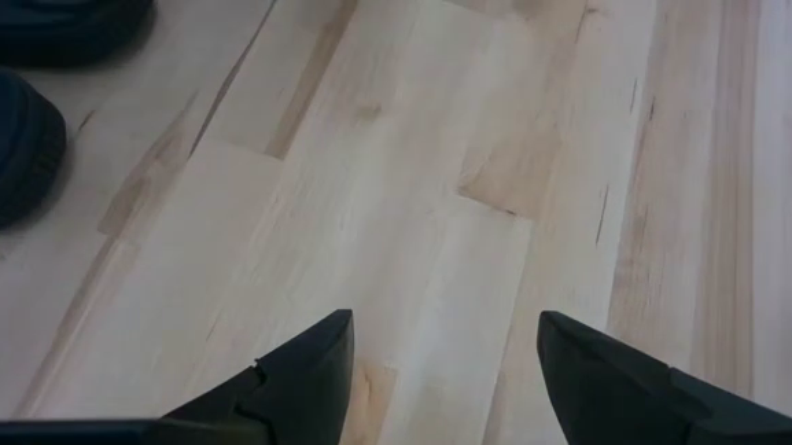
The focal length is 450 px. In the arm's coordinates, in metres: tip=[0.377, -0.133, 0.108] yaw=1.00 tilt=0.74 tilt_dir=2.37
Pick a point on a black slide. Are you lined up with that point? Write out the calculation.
Black slide: pixel (14, 124)
Where the gripper would land, going straight down: (393, 373)
Error right in the picture ~ -0.170 m
Error up in the picture ~ 0.100 m
Picture right, in the arm's axes = (cos(yaw), sin(yaw)) = (cos(1.00), sin(1.00)) = (0.540, 0.841)
Picture up, in the arm's axes = (-sin(yaw), cos(yaw)) = (-0.841, 0.540)
Move = error right * picture right + error up * picture up = -0.170 * (0.540, 0.841) + 0.100 * (-0.841, 0.540) = (-0.176, -0.089) m
New position = tip + move = (0.377, -0.133) + (-0.176, -0.089) = (0.201, -0.222) m
Distance to move = sqrt((-0.176)**2 + (-0.089)**2) = 0.197 m
Lined up (within 0.02 m)? 0.197 >= 0.02, so no
